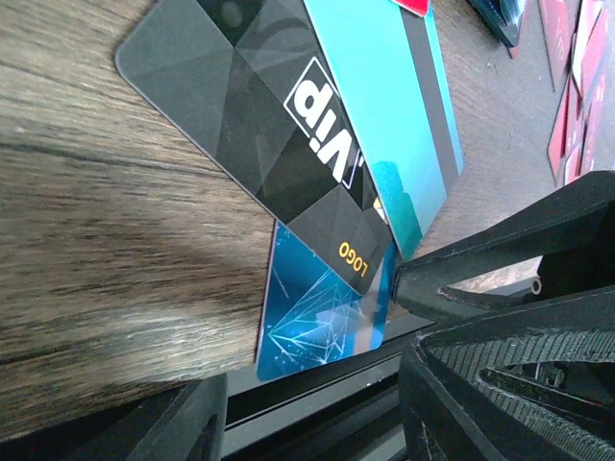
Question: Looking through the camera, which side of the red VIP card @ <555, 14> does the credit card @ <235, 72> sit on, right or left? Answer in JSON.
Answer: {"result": "left"}

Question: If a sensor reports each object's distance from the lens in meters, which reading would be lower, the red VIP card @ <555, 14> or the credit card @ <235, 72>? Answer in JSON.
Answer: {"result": "the credit card"}

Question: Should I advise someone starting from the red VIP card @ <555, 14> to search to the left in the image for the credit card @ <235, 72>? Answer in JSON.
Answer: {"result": "yes"}

